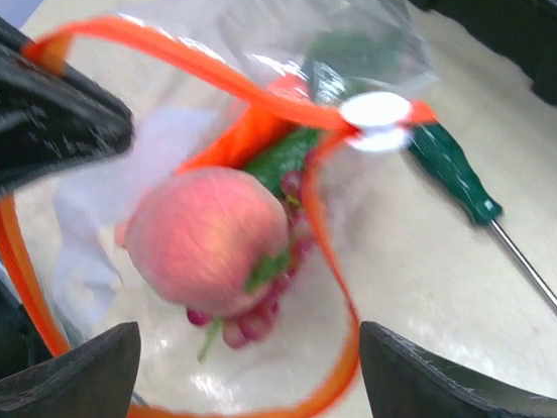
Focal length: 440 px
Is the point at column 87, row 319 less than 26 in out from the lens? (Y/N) Y
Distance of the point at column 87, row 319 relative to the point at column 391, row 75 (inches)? Approx. 12.0 in
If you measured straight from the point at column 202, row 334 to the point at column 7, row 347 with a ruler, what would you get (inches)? Approx. 5.8 in
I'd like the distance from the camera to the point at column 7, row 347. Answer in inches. Approx. 12.2 in
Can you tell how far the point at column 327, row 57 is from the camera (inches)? Approx. 14.1 in
